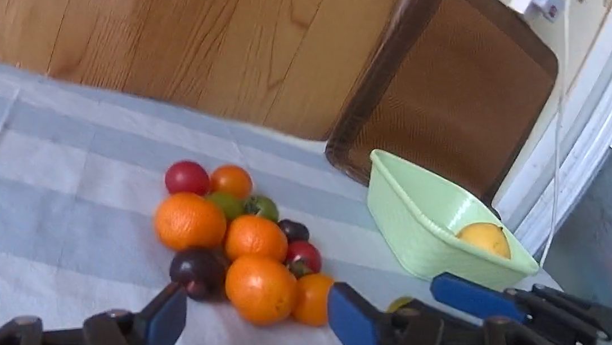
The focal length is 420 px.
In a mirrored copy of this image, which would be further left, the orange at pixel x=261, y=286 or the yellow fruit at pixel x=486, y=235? the yellow fruit
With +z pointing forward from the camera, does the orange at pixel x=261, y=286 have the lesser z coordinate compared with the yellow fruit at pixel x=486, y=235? yes
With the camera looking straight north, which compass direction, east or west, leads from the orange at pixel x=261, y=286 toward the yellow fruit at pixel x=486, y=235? east
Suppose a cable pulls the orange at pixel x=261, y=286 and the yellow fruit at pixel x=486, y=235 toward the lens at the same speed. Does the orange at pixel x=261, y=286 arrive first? yes
